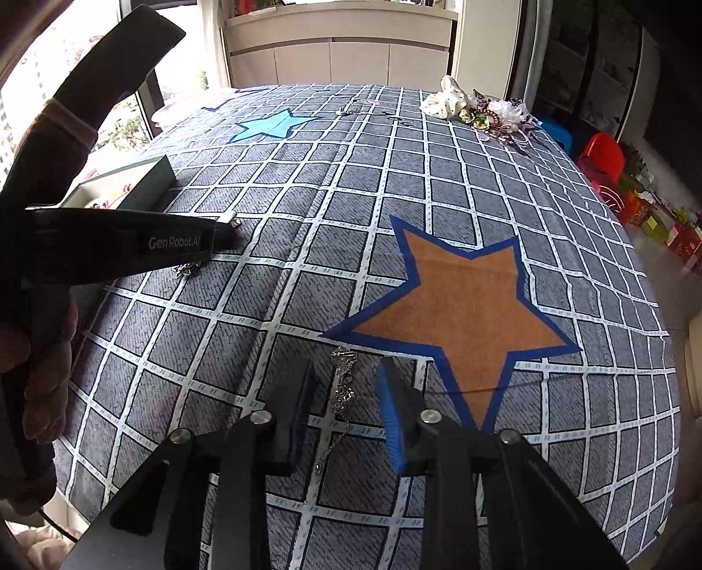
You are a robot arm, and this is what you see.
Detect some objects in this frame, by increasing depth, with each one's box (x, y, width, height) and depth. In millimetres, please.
- silver chain necklace: [314, 347, 43, 128]; 132 mm
- brown star cutout: [325, 221, 255, 205]; 147 mm
- green box: [60, 155, 116, 56]; 197 mm
- light blue star cutout: [228, 109, 91, 35]; 302 mm
- white fabric flower: [488, 100, 41, 25]; 303 mm
- white fabric flower: [419, 75, 57, 44]; 304 mm

